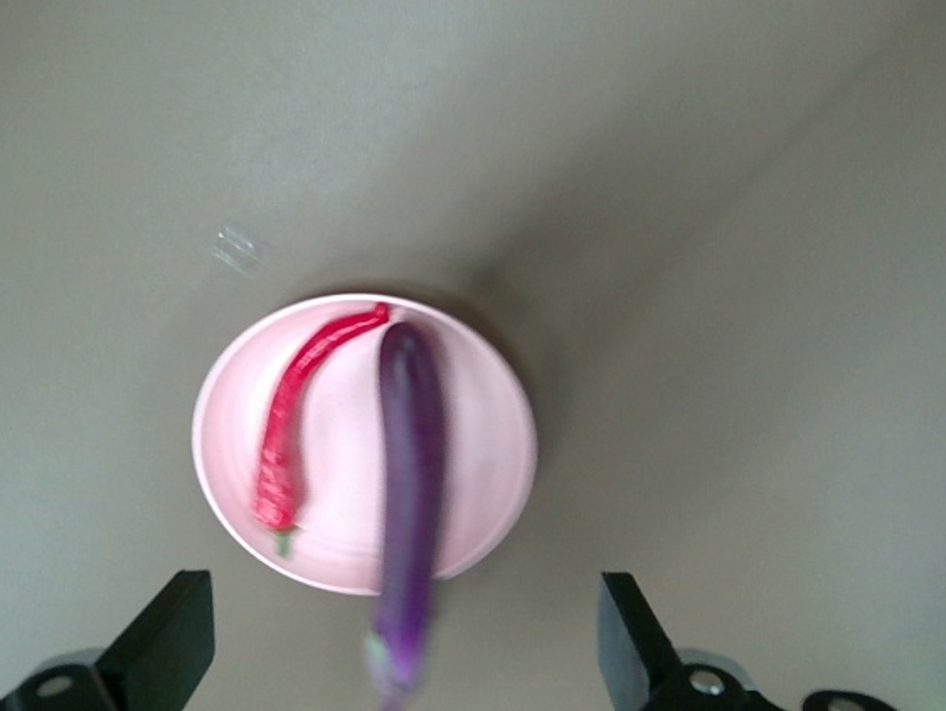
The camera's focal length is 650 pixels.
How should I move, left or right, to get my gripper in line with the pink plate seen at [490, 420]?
right
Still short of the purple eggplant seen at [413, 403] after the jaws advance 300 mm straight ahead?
No.
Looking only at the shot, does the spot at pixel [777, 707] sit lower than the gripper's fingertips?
Yes.
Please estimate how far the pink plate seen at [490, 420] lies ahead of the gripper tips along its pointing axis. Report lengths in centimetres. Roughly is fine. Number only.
23
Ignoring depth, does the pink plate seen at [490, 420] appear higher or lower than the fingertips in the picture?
Higher.
